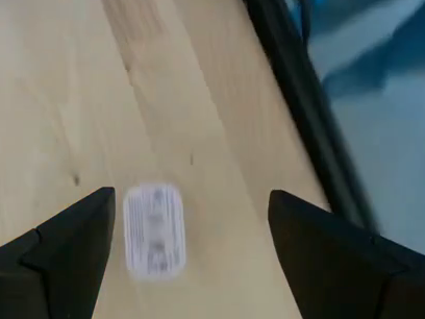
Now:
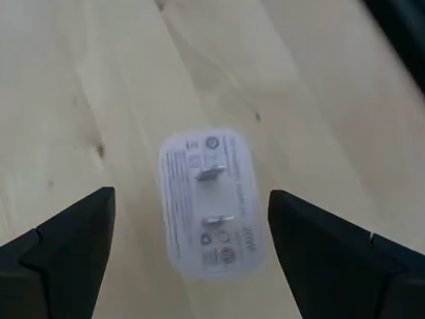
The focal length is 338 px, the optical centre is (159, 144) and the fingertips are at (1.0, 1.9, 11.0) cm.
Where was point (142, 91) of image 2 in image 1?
[110, 136]
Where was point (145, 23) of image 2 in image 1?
[114, 81]
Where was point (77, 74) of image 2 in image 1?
[60, 117]
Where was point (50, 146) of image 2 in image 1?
[37, 173]
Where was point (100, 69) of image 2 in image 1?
[78, 114]
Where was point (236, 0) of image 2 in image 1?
[185, 69]
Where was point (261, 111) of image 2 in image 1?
[195, 155]
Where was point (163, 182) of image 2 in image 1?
[125, 216]
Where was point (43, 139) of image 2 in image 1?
[31, 167]
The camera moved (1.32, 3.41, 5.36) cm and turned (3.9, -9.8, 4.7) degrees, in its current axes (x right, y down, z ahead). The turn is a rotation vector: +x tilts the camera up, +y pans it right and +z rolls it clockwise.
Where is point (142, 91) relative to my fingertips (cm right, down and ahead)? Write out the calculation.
Match in image 1: (110, 136)
Lens distortion: small
With the camera's turn undone = (110, 136) rotated by (-3.9, 9.8, -4.7) degrees = (169, 161)
Shift in y = 161 - 91 = 70 px
Pixels from centre = 161 - 144 = 17 px
Depth = (focal length * move down - pixels from centre * move ahead) / shift = (338 * 3.41 - 17 * 5.36) / 70 = (1152.58 - 91.12) / 70 = 1061.46 / 70 = 15.2 cm
Right of the camera = (x - centre x) * depth / focal length = (142 - 159) * 15.2 / 338 = -0.8 cm
Down from the camera = (y - centre y) * depth / focal length = (91 - 144) * 15.2 / 338 = -2.4 cm
Offset = (right, down, depth) - fingertips = (-0.8, -2.4, 15.2) - (1.0, 1.9, 11.0) = (-1.8, -4.3, 4.2) cm
Between the fingers? no
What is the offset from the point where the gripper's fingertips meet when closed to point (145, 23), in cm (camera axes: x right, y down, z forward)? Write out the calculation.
Match in image 1: (114, 81)
Lens distortion: small
With the camera's turn undone = (114, 81) rotated by (-3.9, 9.8, -4.7) degrees = (168, 106)
Shift in y = 106 - 23 = 83 px
Pixels from centre = 106 - 144 = -38 px
Depth = (focal length * move down - pixels from centre * move ahead) / shift = (338 * 3.41 - (-38) * 5.36) / 83 = (1152.58 - (-203.68)) / 83 = 1356.26 / 83 = 16.3 cm
Right of the camera = (x - centre x) * depth / focal length = (145 - 159) * 16.3 / 338 = -0.7 cm
Down from the camera = (y - centre y) * depth / focal length = (23 - 144) * 16.3 / 338 = -5.8 cm
Offset = (right, down, depth) - fingertips = (-0.7, -5.8, 16.3) - (1.0, 1.9, 11.0) = (-1.7, -7.7, 5.3) cm
Between the fingers? no
